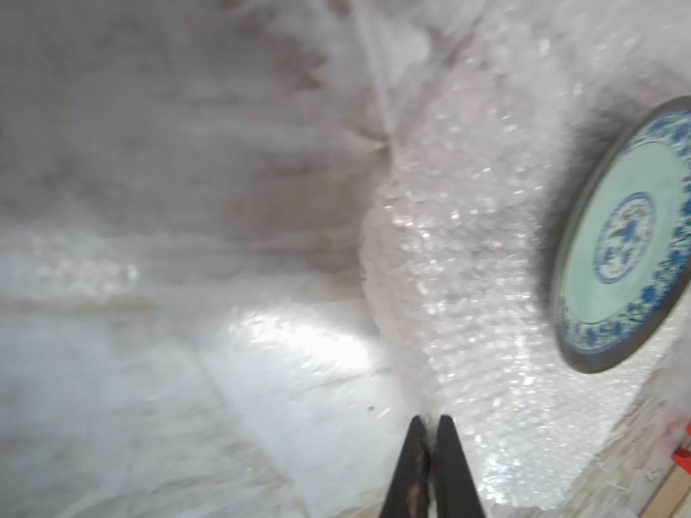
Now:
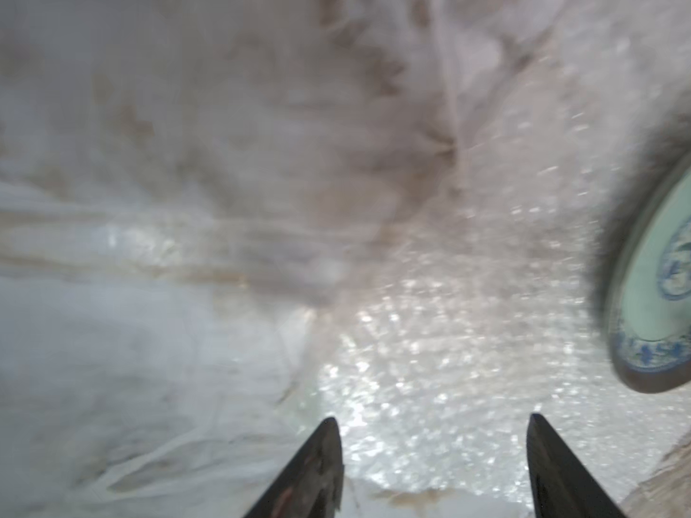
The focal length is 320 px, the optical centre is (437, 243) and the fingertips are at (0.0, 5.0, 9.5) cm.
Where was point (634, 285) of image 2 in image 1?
[574, 274]
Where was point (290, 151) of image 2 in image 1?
[194, 155]
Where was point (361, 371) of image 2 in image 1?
[306, 392]
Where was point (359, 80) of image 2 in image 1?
[272, 72]
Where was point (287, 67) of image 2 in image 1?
[182, 57]
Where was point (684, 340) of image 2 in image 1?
[623, 319]
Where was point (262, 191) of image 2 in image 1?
[161, 202]
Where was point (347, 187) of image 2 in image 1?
[270, 192]
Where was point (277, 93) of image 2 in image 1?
[171, 89]
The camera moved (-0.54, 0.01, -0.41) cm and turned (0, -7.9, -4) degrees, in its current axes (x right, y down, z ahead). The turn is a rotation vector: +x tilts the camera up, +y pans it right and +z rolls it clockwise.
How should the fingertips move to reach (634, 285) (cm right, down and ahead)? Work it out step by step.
Same point in image 1: (574, 274)
Lens distortion: small
With the camera's turn undone = (574, 274) rotated by (0, 7.9, 4) degrees = (627, 288)
Disparity in x = 627 - 634 = -7 px, too small to triangulate
Estimated depth ≈ 17.6 cm
Right of the camera = (x - centre x) · depth / focal length = (634 - 437) · 17.6 / 320 = 10.8 cm
Down from the camera = (y - centre y) · depth / focal length = (285 - 243) · 17.6 / 320 = 2.3 cm
Offset = (right, down, depth) - fingertips = (10.8, 2.3, 17.6) - (0.0, 5.0, 9.5) = (10.8, -2.7, 8.1) cm
Is that point where the fingertips would close? no
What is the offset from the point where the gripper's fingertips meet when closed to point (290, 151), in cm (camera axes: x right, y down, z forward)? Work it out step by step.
Same point in image 1: (194, 155)
Lens distortion: small
With the camera's turn undone = (194, 155) rotated by (0, 7.9, 4) degrees = (263, 149)
Disparity in x = 263 - 290 = -27 px
Pixels from centre = 263 - 437 = -174 px
Depth = (focal length · move right - pixels from centre · move ahead) / disparity = (320 · (-0.54) - (-174) · (-0.41)) / (-27) = (-172.8 - 71.34) / (-27) = -244.14 / (-27) = 9.0 cm
Right of the camera ≈ -4.1 cm
Down from the camera ≈ -2.4 cm
Offset = (right, down, depth) - fingertips = (-4.1, -2.4, 9.0) - (0.0, 5.0, 9.5) = (-4.1, -7.4, -0.5) cm
Is that point where the fingertips would close? no
